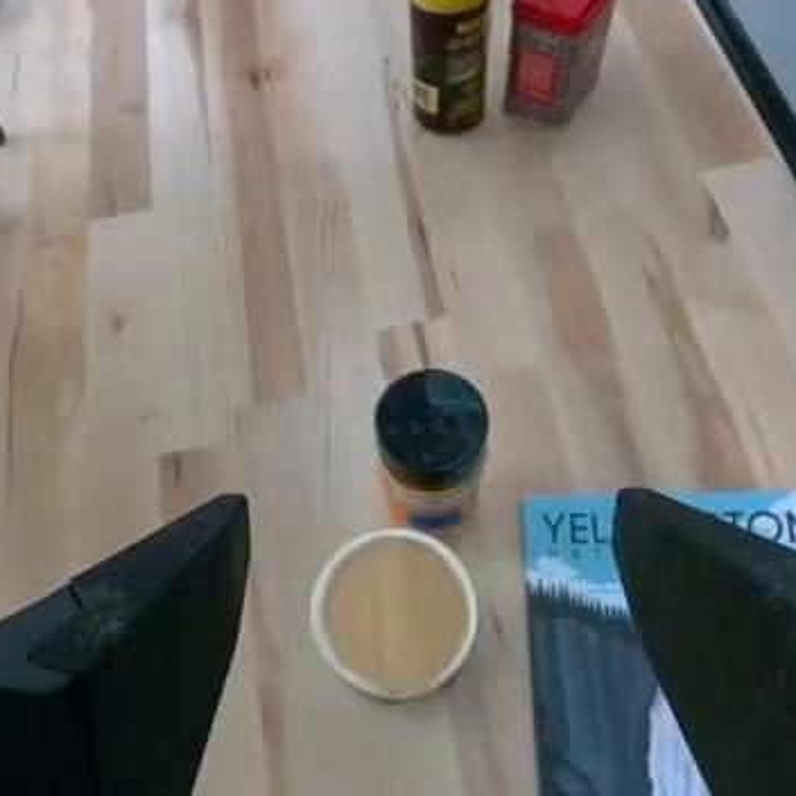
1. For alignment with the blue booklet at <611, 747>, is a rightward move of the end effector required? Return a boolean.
true
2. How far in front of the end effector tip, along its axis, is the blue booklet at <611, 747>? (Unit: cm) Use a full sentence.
Depth-wise, along the approach, the blue booklet at <611, 747> lies in front of the fingers by 15.3 centimeters.
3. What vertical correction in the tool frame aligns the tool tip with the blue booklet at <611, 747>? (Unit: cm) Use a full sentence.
The TCP, moving up or down in the tool frame to center on the blue booklet at <611, 747>, needs to go 20.0 centimeters down.
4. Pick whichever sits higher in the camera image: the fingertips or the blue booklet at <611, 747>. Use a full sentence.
The fingertips are higher in the camera image.
